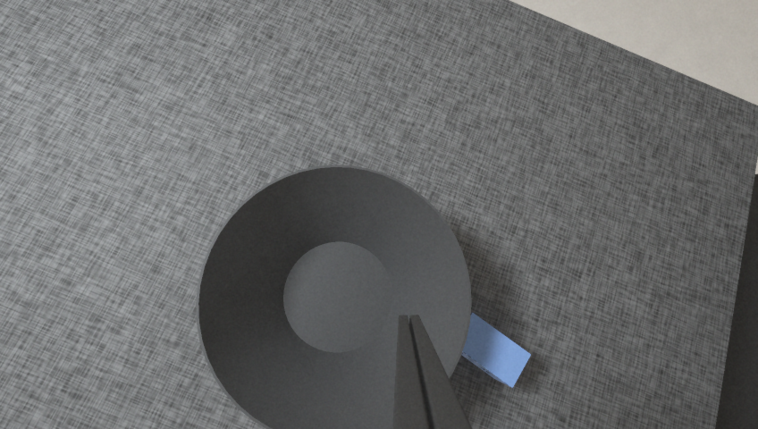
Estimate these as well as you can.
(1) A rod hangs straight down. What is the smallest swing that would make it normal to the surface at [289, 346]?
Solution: roughly 54°
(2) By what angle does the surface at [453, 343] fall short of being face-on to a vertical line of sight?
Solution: roughly 62°
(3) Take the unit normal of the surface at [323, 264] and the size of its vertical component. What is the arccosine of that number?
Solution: roughly 0°
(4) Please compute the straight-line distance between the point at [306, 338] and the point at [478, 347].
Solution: roughly 5.9 inches
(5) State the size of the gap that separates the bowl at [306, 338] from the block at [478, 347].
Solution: roughly 1.0 inches
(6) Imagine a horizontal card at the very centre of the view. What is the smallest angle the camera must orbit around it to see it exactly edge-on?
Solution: roughly 76°
